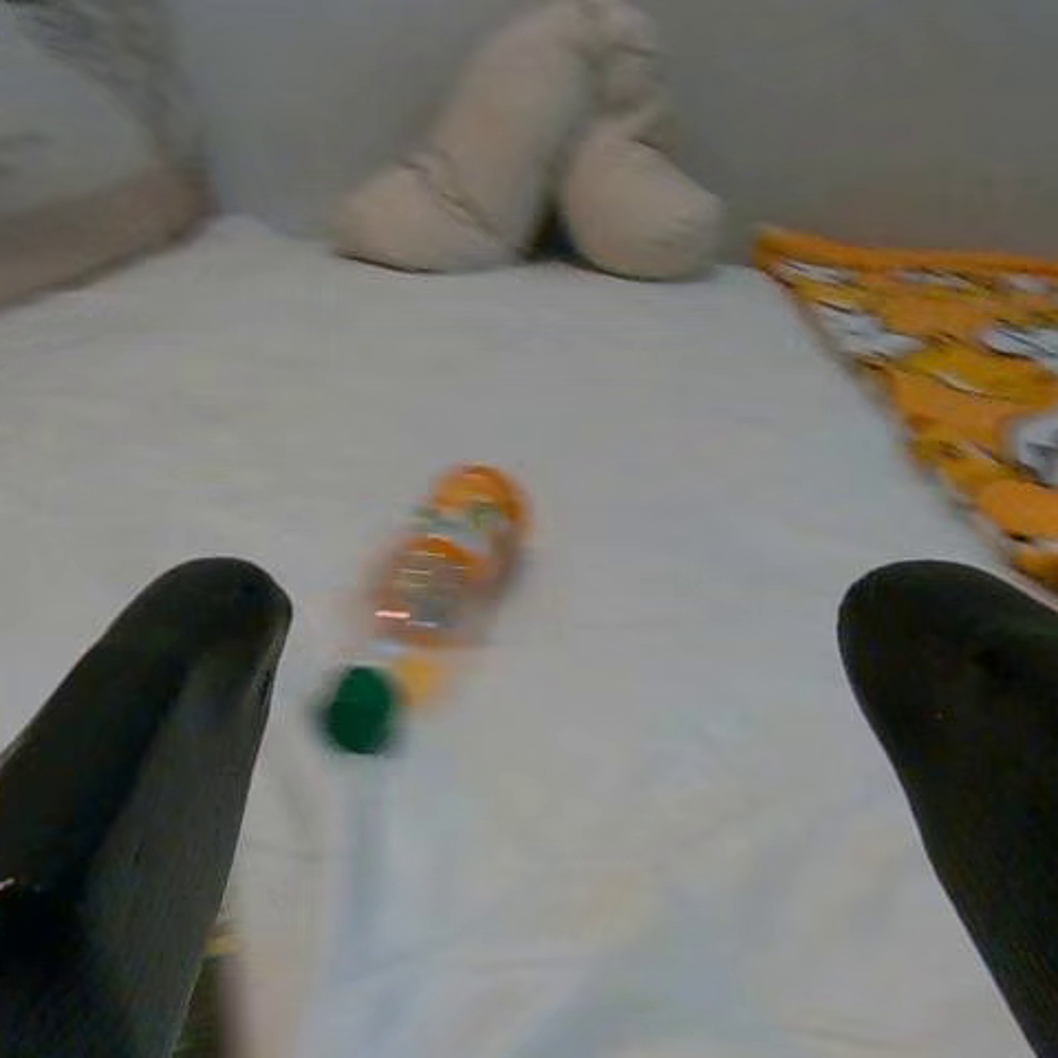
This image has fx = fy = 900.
With y growing downward, would a filter keeping objects whose y is greater than the y of the bottle at pixel (446, 571) keep the cream plush toy? -> no
With one ping from a sonar on the camera, would it pick up the echo off the bottle at pixel (446, 571) after the one off the cream plush toy? -> no
If you read the image row by row starting at the bottom edge, which of the bottle at pixel (446, 571) or the cream plush toy comes up first? -> the bottle
Under the convention that brightness falls off with distance from the lens in a depth image, which object shows up more dimly, the bottle at pixel (446, 571) or the cream plush toy? -> the cream plush toy
